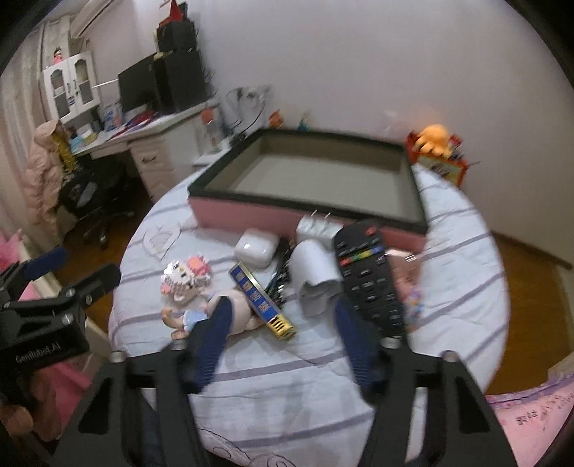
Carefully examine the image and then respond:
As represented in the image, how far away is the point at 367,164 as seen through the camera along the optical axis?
37.0 centimetres

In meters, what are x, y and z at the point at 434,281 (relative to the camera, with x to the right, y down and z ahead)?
(0.167, 0.038, 0.199)

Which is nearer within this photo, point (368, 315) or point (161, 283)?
point (368, 315)

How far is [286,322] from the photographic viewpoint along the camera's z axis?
0.533 feet

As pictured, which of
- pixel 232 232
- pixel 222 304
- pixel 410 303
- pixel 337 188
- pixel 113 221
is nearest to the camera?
pixel 222 304

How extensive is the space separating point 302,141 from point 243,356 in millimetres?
372

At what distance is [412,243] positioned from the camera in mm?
195

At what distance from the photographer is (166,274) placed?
0.665 ft

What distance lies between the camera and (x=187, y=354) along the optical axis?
7.1 cm

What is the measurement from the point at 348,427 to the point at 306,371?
0.195ft

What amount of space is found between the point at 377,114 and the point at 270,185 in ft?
3.308

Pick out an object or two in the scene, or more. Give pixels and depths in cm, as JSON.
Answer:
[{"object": "black remote", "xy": [370, 273], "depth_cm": 16.0}, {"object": "orange plush", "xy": [434, 138], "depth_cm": 77.3}, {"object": "white roll", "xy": [315, 278], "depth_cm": 16.6}, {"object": "baby doll", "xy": [241, 312], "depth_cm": 17.3}, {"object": "white plug", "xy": [315, 229], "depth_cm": 20.5}, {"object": "white earbud case", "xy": [255, 248], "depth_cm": 23.3}]

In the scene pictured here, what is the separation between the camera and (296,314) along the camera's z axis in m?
0.193

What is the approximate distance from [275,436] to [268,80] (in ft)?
4.566

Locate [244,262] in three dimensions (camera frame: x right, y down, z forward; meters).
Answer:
(-0.041, 0.017, 0.235)

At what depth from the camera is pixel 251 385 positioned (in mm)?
149

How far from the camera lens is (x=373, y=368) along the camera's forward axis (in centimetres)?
6.6

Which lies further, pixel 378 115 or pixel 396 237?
pixel 378 115
